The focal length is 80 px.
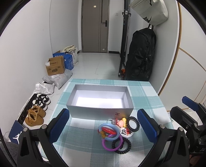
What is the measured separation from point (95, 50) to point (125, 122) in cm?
253.2

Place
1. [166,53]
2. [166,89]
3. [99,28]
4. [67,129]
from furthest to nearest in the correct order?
[99,28]
[166,89]
[166,53]
[67,129]

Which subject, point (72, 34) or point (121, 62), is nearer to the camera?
point (121, 62)

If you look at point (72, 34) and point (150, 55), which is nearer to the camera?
point (150, 55)

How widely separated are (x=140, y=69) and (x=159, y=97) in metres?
0.25

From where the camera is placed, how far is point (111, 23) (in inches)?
68.84

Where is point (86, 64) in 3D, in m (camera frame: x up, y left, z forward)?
(0.476, 0.343, 1.585)

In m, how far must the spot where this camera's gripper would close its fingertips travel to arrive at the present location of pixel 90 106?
0.15

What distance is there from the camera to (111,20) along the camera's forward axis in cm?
167.6

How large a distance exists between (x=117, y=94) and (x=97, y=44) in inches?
94.14

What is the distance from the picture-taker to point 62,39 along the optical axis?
1256mm

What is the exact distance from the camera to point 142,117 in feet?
0.29

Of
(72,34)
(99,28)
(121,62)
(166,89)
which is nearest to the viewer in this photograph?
(166,89)

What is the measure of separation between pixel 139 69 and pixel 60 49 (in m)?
1.48

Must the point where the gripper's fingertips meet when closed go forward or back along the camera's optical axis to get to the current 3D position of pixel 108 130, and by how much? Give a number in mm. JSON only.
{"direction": "forward", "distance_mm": 52}

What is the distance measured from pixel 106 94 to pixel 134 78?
0.35 meters

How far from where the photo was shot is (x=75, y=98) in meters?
0.26

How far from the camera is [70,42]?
162.3 centimetres

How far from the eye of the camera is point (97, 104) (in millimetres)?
279

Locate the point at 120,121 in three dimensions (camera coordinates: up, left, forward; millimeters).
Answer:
(-95, -48, 203)

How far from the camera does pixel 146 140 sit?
166 millimetres

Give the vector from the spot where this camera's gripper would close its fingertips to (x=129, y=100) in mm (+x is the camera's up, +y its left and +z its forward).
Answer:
(-5, -81, 94)

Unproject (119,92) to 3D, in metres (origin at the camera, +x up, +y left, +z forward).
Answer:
(-0.019, -0.062, 0.283)

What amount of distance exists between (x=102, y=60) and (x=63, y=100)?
1.66 metres

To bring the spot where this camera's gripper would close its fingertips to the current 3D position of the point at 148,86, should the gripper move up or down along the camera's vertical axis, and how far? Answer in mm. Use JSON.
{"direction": "up", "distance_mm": 40}

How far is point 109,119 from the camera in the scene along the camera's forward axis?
223mm

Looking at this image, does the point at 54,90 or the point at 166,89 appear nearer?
the point at 166,89
